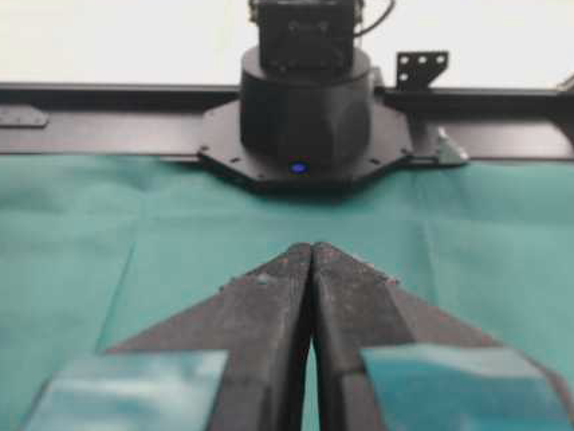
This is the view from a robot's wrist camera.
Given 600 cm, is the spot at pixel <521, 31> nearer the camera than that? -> yes
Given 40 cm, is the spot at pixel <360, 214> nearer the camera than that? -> no
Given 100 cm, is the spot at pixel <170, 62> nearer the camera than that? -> no
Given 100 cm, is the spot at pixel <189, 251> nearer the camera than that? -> yes
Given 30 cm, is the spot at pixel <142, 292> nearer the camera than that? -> no
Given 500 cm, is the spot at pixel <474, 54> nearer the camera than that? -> yes
